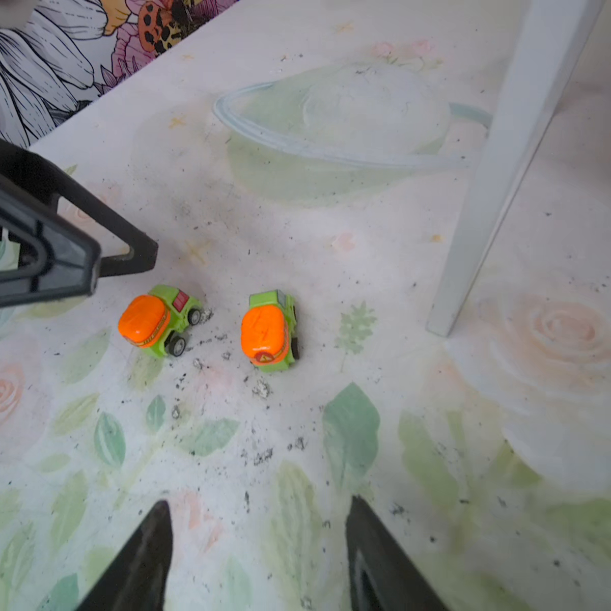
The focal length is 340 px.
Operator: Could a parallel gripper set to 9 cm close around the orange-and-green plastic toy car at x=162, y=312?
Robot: yes
